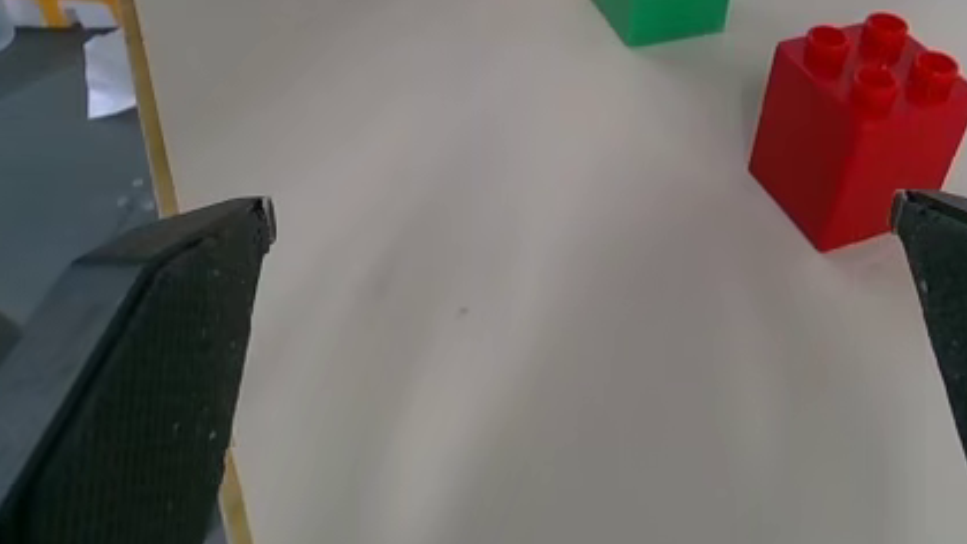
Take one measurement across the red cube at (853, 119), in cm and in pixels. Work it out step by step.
Real size ≈ 4.8 cm
Endpoints: (771, 192), (932, 51)
Size in pixels = √((932 − 771)² + (192 − 51)²) = 214 px
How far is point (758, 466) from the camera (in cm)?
16.2
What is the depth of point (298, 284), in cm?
19.5
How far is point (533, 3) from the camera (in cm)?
28.1
